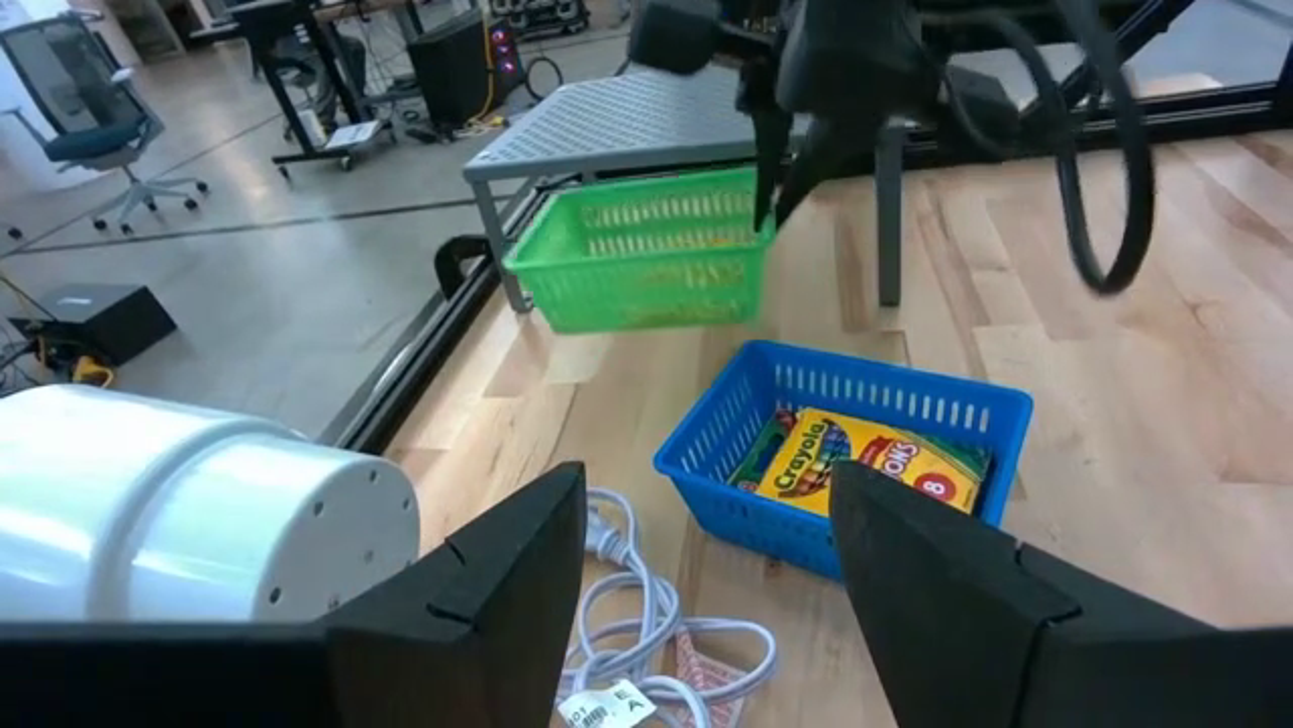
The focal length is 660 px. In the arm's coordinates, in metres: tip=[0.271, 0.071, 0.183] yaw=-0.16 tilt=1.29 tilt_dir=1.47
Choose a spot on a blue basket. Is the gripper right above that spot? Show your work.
Blue basket: pixel (778, 375)
Going straight down, the gripper lands: below the picture
Gap right in the picture ≈ 0.032 m
Gap up in the picture ≈ 0.230 m
Picture right, in the arm's axes = (cos(yaw), sin(yaw)) = (cos(-0.16), sin(-0.16)) = (0.987, -0.159)
Picture up, in the arm's axes = (-sin(yaw), cos(yaw)) = (0.159, 0.987)
Move = gap right * picture right + gap up * picture up = 0.032 * (0.987, -0.159) + 0.230 * (0.159, 0.987) = (0.068, 0.222) m
New position = tip + move = (0.271, 0.071) + (0.068, 0.222) = (0.339, 0.293) m
Distance to move = sqrt(0.068^2 + 0.222^2) = 0.232 m
Lined up (within 0.02 m)? 0.232 >= 0.02, so no
